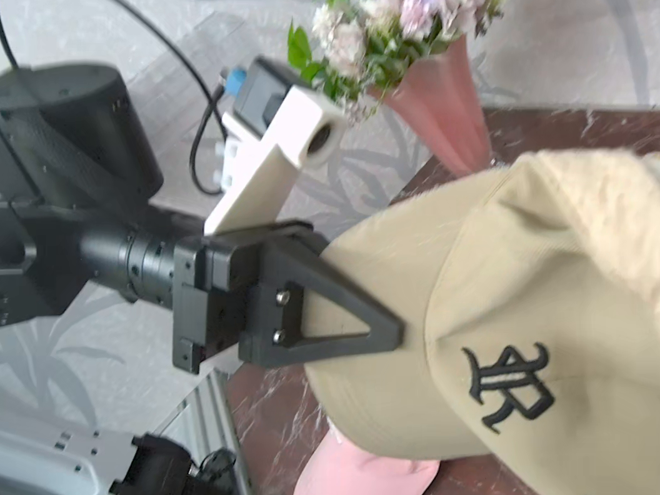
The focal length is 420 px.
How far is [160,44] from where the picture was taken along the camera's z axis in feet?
2.384

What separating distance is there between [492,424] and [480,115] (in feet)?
1.521

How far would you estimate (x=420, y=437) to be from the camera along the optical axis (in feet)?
0.786

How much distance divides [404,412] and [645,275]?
157mm

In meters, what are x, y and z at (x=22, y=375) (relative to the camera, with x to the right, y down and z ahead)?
(-0.470, 0.192, 0.780)

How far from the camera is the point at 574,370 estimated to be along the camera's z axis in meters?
0.171

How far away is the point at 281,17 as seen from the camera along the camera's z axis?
763mm

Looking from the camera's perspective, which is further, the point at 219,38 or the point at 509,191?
the point at 219,38

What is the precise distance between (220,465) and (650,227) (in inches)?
25.52

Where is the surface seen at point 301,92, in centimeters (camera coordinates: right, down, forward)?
(-1.1, -6.8, 21.1)

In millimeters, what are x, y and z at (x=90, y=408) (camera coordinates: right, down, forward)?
(-398, 263, 823)

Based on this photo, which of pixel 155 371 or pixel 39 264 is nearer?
pixel 39 264

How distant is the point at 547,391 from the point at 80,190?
253 millimetres

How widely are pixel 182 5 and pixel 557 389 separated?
748mm

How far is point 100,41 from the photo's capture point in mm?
707

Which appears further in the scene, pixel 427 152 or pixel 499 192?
pixel 427 152

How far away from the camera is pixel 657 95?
0.512 meters

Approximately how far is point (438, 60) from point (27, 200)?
15.82 inches

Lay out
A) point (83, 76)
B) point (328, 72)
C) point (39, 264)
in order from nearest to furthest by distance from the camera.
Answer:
point (83, 76) → point (39, 264) → point (328, 72)

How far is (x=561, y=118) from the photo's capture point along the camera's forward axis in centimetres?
62.2

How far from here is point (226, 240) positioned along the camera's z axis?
0.221 metres

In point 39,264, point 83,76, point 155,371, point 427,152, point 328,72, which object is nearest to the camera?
point 83,76

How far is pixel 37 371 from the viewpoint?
0.784 meters
